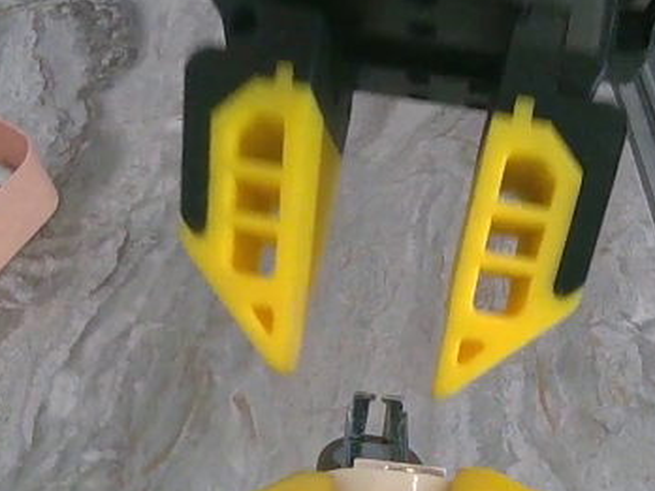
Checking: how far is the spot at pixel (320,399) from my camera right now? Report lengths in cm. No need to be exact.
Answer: 33 centimetres.
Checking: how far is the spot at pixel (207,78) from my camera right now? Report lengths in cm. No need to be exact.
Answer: 15 centimetres.
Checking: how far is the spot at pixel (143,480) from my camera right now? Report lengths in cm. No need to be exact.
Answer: 33 centimetres.
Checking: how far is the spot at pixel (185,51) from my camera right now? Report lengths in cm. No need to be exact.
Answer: 48 centimetres.
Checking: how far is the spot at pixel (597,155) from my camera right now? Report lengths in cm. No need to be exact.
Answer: 14 centimetres.
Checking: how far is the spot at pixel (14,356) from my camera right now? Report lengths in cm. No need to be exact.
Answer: 38 centimetres.
